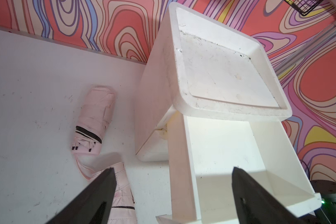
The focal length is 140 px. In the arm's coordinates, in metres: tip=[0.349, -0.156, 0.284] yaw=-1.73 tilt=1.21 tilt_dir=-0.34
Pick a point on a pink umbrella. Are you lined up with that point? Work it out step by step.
Pink umbrella: pixel (93, 118)
Going straight down, the gripper lands at: (120, 205)
Offset right in the image ≈ -0.095 m
Offset up in the image ≈ 0.149 m
Image right, in the arm's axes = (cos(yaw), sin(yaw)) = (cos(-1.73), sin(-1.73)) = (-0.159, -0.987)
Image up, in the arm's axes = (-sin(yaw), cos(yaw)) = (0.987, -0.159)
Move = offset right × image right + offset up × image up = -0.095 × (-0.159, -0.987) + 0.149 × (0.987, -0.159) = (0.162, 0.070) m
Goal = tip + move = (0.349, -0.156) + (0.162, 0.070) = (0.511, -0.086) m
Length of the move = √(0.162² + 0.070²) = 0.176 m
Lined up (within 0.02 m)? 0.176 ≥ 0.02, so no
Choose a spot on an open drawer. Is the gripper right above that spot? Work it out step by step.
Open drawer: pixel (180, 148)
Going straight down, the gripper lands at: (120, 205)
Offset right in the image ≈ 0.037 m
Offset up in the image ≈ 0.044 m
Image right, in the arm's axes = (cos(yaw), sin(yaw)) = (cos(-1.73), sin(-1.73)) = (-0.159, -0.987)
Image up, in the arm's axes = (-sin(yaw), cos(yaw)) = (0.987, -0.159)
Move = offset right × image right + offset up × image up = 0.037 × (-0.159, -0.987) + 0.044 × (0.987, -0.159) = (0.038, -0.044) m
Goal = tip + move = (0.349, -0.156) + (0.038, -0.044) = (0.387, -0.200) m
Length of the move = √(0.038² + (-0.044)²) = 0.058 m
Lined up (within 0.02 m)? 0.058 ≥ 0.02, so no
